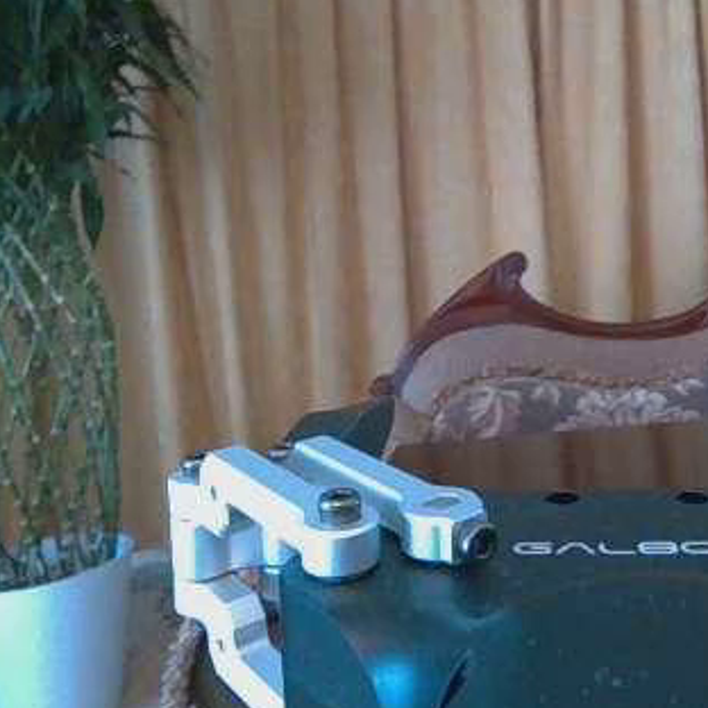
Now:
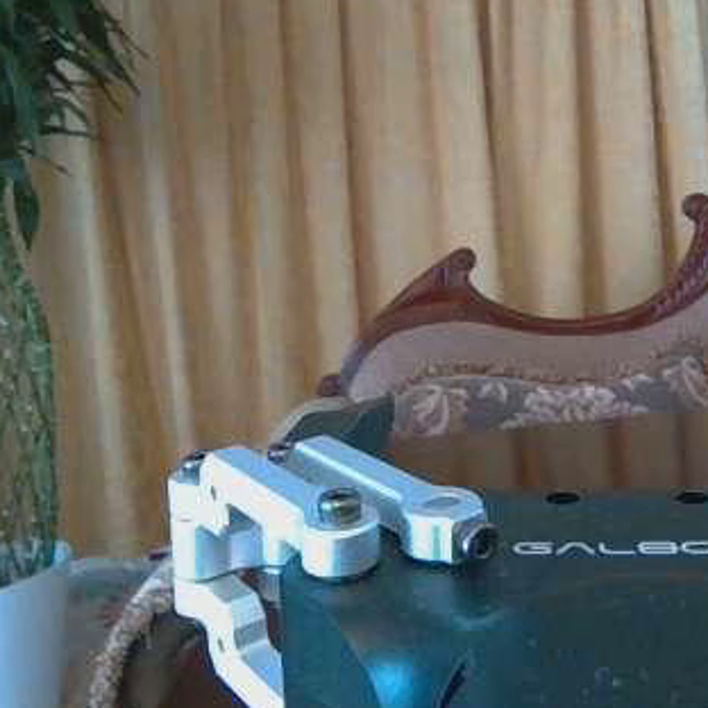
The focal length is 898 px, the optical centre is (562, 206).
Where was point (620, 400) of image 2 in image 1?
[671, 404]
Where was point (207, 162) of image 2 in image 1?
[262, 165]
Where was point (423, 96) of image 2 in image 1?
[473, 101]
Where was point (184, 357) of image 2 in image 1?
[239, 356]
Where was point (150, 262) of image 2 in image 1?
[207, 262]
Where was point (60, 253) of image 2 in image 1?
[123, 252]
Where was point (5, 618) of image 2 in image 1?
[71, 606]
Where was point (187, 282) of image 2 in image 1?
[242, 283]
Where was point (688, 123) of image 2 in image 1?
out of view
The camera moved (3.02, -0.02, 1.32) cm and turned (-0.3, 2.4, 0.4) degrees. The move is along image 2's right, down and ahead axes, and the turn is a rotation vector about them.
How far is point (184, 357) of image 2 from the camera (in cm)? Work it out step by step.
Match in image 1: (239, 356)
Lens distortion: small
Without the rotation = (239, 356) rotated by (0.3, -2.4, -0.4) degrees = (197, 356)
Disparity in x = 197 - 184 = 13 px
Pixels from centre = 197 - 562 = -365 px
Depth = (focal length * move right - pixels from centre * move ahead) / disparity = (898 * 3.02 - (-365) * 1.32) / 13 = (2711.96 - (-481.8)) / 13 = 3193.76 / 13 = 245.7 cm
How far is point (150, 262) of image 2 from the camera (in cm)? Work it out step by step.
Match in image 1: (207, 262)
Lens distortion: small
Without the rotation = (207, 262) rotated by (0.3, -2.4, -0.4) degrees = (163, 261)
Disparity in x = 163 - 150 = 13 px
Pixels from centre = 163 - 562 = -399 px
Depth = (focal length * move right - pixels from centre * move ahead) / disparity = (898 * 3.02 - (-399) * 1.32) / 13 = (2711.96 - (-526.68)) / 13 = 3238.64 / 13 = 249.1 cm
